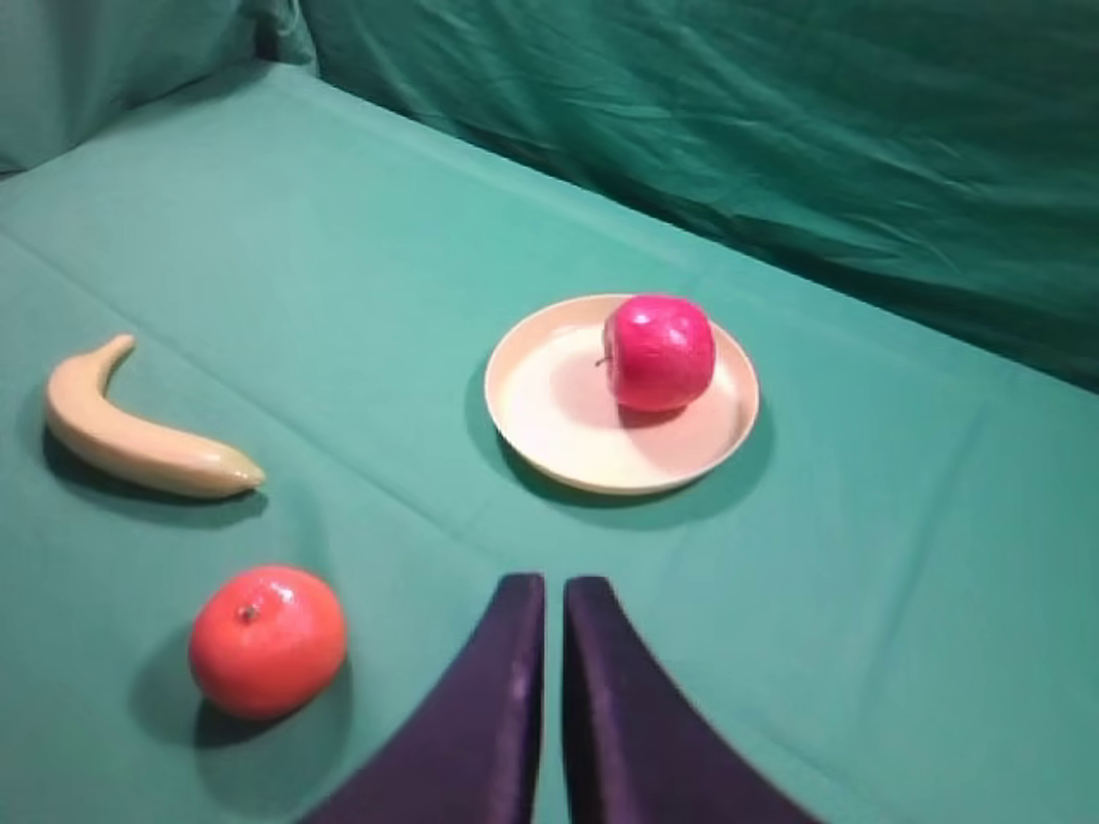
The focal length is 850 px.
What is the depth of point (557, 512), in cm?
52.6
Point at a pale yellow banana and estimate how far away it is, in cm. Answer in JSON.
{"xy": [138, 436], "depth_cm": 52.3}
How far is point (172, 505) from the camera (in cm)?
53.4
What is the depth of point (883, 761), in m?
0.42
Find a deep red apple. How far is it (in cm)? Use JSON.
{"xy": [656, 352], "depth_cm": 52.4}
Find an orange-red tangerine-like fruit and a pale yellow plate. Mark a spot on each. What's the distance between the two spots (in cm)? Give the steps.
Orange-red tangerine-like fruit: pixel (265, 639), depth ~ 40.9 cm
Pale yellow plate: pixel (550, 404), depth ~ 58.6 cm
Difference across the image ~ 17.7 cm
Depth difference = 58.6 - 40.9 = 17.7 cm
Straight-line distance = sqrt(difference across the image**2 + depth difference**2) = sqrt(17.7**2 + 17.7**2) = 25.0 cm
